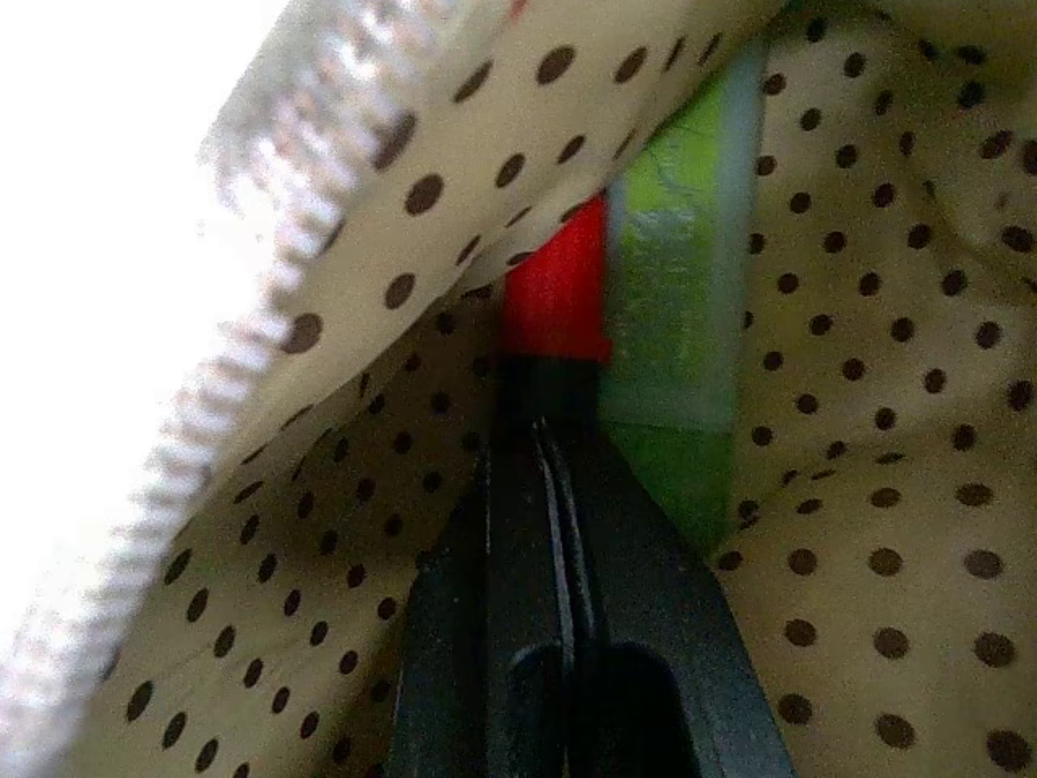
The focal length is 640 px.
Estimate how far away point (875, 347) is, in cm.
9.3
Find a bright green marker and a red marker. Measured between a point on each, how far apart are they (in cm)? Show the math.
Bright green marker: at (678, 260), depth ~ 9.4 cm
Red marker: at (558, 300), depth ~ 8.7 cm
Difference in the image plane ~ 1.9 cm
Depth difference = 9.4 - 8.7 = 0.7 cm
Straight-line distance = sqrt(difference in the image plane**2 + depth difference**2) = sqrt(1.9**2 + 0.7**2) = 2.0 cm
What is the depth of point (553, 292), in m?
0.088
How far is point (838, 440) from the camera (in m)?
0.093
